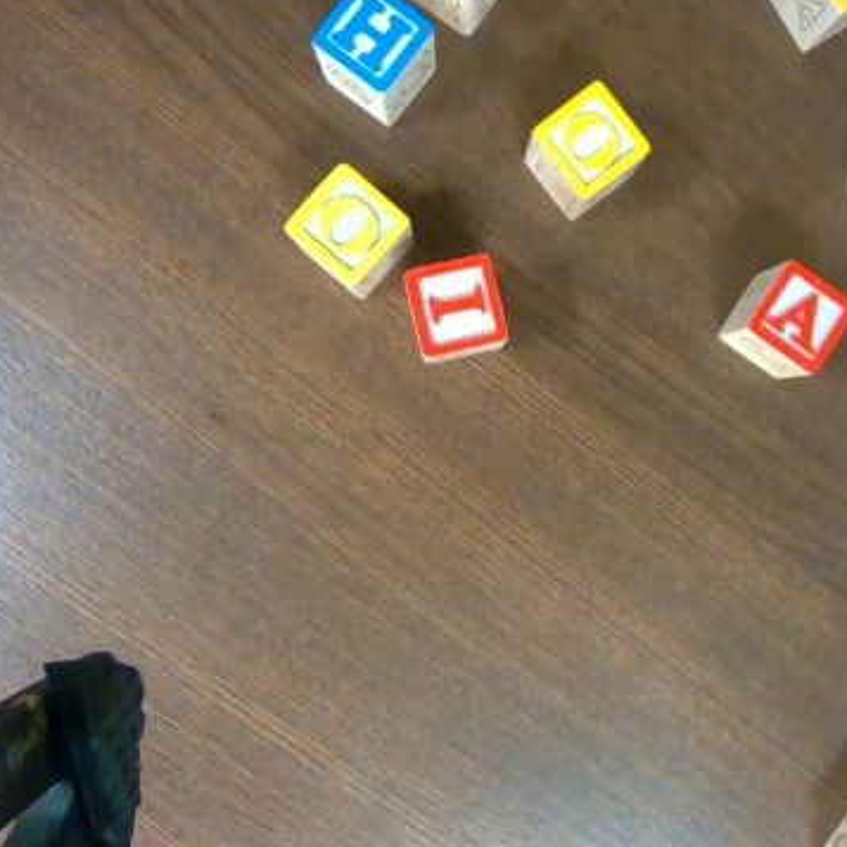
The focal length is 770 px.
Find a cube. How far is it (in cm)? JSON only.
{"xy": [584, 155], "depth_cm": 26.1}
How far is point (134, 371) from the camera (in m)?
0.28
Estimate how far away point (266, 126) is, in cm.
28.2
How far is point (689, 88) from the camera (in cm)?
29.5
